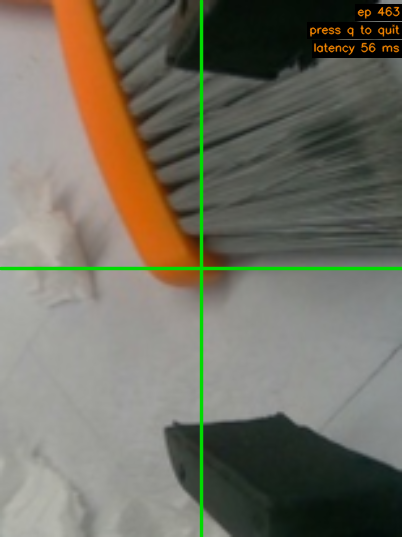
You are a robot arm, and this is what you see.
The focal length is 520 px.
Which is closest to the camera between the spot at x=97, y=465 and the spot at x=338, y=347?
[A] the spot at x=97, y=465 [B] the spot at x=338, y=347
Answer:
B
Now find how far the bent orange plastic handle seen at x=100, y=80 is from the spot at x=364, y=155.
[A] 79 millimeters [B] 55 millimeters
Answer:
A
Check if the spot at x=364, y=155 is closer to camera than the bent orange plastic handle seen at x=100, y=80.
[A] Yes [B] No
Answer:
A
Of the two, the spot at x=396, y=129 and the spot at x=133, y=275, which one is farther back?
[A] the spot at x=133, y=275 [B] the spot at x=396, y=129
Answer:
A
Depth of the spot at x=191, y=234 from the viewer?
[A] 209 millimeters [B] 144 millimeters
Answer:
B
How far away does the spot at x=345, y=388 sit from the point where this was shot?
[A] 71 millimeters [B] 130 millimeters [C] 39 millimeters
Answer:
B
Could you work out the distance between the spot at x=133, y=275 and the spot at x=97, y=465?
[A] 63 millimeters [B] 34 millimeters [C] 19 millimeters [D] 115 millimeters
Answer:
A
